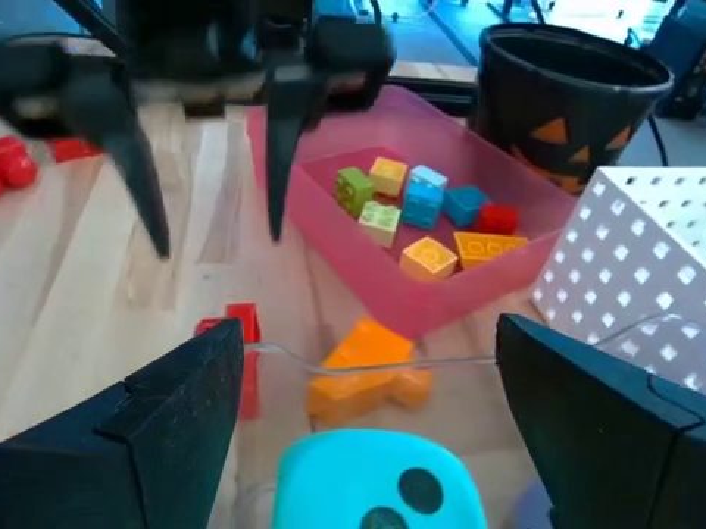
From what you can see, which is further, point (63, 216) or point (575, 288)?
point (63, 216)

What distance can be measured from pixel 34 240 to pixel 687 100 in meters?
3.514

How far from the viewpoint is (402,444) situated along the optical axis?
197 mm

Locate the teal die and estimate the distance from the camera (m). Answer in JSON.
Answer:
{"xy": [374, 478], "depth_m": 0.184}

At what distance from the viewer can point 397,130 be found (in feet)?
1.754

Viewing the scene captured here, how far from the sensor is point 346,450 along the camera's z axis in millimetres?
191

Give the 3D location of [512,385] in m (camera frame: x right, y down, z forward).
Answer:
(0.033, 0.025, 0.101)

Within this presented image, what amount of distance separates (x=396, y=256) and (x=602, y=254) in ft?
0.513

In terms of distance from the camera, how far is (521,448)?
0.296 metres

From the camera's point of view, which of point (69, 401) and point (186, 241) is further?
point (186, 241)

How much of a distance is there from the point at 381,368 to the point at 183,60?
0.195 m

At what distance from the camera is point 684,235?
382mm

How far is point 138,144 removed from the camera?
210 mm

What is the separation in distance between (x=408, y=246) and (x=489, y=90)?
0.164m

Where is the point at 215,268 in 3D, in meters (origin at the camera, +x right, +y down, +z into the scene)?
(-0.107, 0.003, 0.369)

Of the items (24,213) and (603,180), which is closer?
(603,180)

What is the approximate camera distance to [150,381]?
0.074 metres

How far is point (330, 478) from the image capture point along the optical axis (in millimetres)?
182
